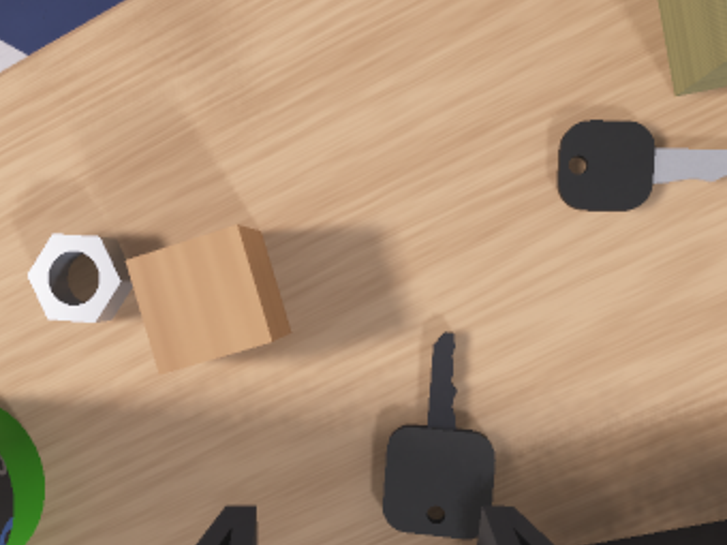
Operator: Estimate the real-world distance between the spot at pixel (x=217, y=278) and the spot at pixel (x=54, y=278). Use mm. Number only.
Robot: 46
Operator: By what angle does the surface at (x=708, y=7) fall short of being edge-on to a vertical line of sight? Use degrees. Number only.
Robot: 0
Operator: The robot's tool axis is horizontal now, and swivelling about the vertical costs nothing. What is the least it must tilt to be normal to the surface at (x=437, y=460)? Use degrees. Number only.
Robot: 90
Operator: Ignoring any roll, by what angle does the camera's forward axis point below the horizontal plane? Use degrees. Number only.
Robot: 86
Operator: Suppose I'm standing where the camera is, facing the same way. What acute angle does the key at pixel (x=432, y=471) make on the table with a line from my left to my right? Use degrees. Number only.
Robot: 86
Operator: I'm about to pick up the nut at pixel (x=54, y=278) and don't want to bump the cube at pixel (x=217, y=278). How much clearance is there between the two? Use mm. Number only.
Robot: 7
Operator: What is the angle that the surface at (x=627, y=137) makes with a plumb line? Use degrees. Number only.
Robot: 90
